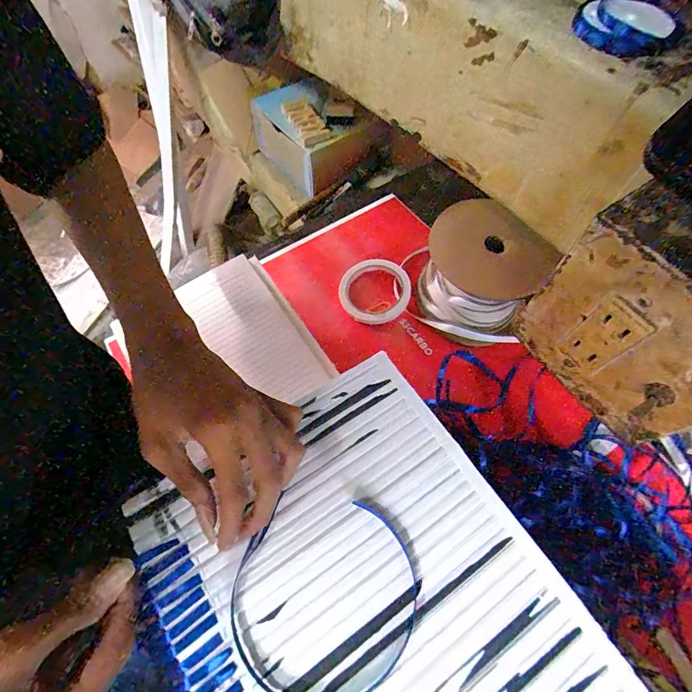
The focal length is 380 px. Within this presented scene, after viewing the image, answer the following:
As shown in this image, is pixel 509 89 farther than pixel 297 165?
No

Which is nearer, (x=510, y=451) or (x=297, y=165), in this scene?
(x=510, y=451)

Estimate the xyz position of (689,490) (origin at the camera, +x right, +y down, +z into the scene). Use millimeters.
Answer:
(368, 154, 421)

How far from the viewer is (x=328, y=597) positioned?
257 millimetres

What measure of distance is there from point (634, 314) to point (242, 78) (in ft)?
3.09

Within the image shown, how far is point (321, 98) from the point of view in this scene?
0.76 metres

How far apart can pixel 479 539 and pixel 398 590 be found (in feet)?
0.21

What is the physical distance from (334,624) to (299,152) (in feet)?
2.66

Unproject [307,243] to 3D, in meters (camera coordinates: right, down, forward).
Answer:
(-0.060, -0.158, 0.584)

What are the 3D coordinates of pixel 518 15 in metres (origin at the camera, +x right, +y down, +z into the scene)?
(0.123, -0.238, 0.272)

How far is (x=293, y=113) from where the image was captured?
778mm

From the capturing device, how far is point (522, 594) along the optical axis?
254 mm

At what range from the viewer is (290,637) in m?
0.25

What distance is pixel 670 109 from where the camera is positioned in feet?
0.82

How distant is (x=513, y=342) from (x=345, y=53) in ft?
1.32

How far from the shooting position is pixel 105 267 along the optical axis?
29.0 cm

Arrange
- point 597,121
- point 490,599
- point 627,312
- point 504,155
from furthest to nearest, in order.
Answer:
point 504,155, point 597,121, point 490,599, point 627,312

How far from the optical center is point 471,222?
52.5 centimetres

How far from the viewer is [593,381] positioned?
27.7 centimetres

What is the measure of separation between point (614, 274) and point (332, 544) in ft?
0.81

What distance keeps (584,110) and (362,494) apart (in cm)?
32.6

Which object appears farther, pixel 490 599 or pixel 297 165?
pixel 297 165

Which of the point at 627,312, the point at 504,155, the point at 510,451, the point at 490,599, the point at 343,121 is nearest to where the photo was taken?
the point at 627,312
